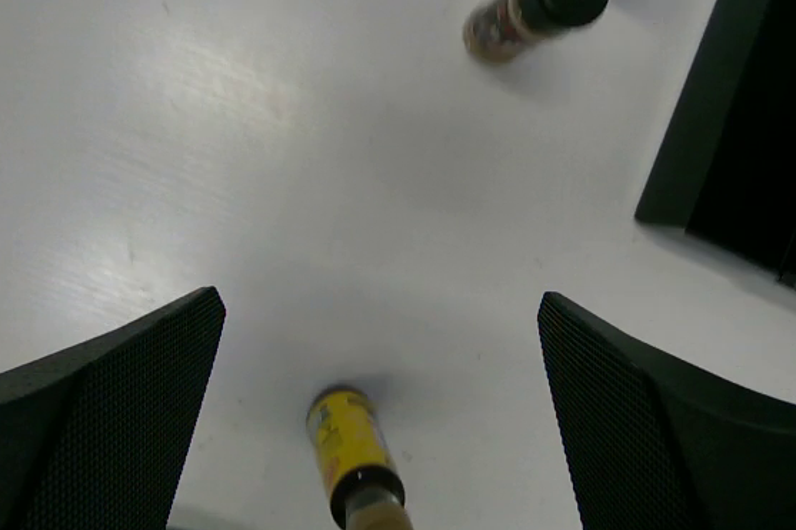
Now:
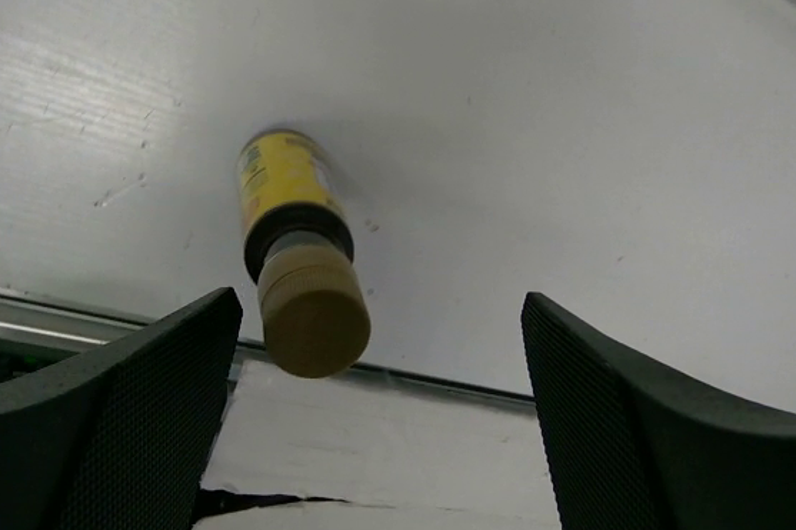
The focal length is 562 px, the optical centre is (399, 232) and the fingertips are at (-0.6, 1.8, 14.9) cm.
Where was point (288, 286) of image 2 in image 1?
out of view
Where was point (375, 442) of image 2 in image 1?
out of view
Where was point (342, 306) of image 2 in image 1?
out of view
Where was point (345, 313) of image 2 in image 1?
out of view
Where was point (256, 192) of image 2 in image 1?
[334, 451]
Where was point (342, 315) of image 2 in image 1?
out of view
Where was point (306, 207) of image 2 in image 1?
[372, 468]
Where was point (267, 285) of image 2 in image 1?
out of view
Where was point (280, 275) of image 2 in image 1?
out of view
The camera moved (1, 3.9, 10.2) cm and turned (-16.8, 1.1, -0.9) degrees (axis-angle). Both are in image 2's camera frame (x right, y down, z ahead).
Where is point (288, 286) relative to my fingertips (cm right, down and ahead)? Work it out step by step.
Match in image 1: out of view, so can't triangulate
Depth ≈ 14.1 cm
Right of the camera = (x − centre x) × depth ÷ focal length = (288 − 399) × 14.1 ÷ 562 = -2.8 cm
Down from the camera = (y − centre y) × depth ÷ focal length = (286 − 232) × 14.1 ÷ 562 = 1.4 cm
Offset = (right, down, depth) − fingertips = (-2.8, 1.4, 14.1) − (-0.6, 1.8, 14.9) = (-2.2, -0.4, -0.8) cm
Would closing now pinch that exact spot? maybe
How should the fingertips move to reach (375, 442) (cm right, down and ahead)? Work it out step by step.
Match in image 1: out of view, so can't triangulate
Depth ≈ 34.9 cm
Right of the camera = (x − centre x) × depth ÷ focal length = (375 − 399) × 34.9 ÷ 562 = -1.5 cm
Down from the camera = (y − centre y) × depth ÷ focal length = (442 − 232) × 34.9 ÷ 562 = 13.0 cm
Offset = (right, down, depth) − fingertips = (-1.5, 13.0, 34.9) − (-0.6, 1.8, 14.9) = (-0.9, 11.2, 20.0) cm
Would closing now pinch that exact spot? no
